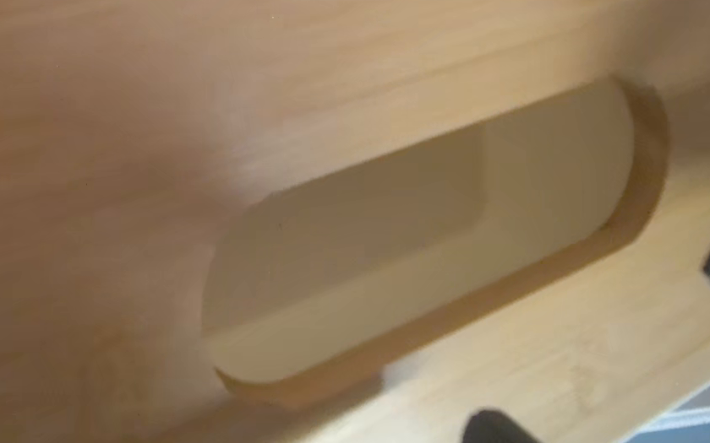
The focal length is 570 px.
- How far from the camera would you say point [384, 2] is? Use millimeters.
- Approx. 98 mm
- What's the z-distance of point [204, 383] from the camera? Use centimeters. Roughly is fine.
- Approx. 9 cm
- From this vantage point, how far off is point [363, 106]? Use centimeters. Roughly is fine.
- Approx. 10 cm
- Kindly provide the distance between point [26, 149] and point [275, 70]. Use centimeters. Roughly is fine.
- Approx. 4 cm
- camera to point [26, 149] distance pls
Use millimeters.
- Approx. 68 mm
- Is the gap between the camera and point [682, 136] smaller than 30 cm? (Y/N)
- Y
